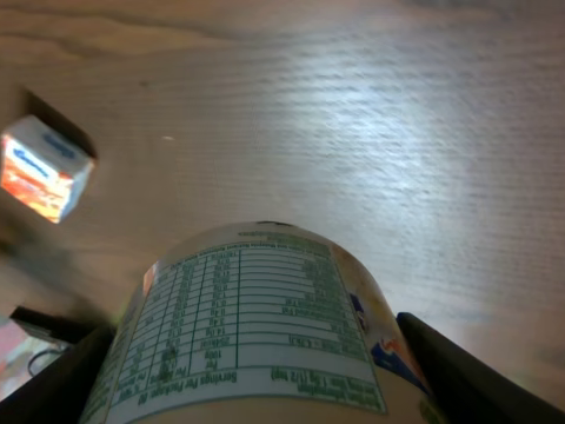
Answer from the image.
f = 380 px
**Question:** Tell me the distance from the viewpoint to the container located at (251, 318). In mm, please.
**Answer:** roughly 67mm

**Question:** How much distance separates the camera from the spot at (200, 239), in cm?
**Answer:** roughly 9.0cm

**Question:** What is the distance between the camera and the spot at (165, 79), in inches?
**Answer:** roughly 7.8in

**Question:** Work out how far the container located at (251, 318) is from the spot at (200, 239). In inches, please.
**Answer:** roughly 1.2in

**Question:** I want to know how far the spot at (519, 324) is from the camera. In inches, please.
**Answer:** roughly 9.8in

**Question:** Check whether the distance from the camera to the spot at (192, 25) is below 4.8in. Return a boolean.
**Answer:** false

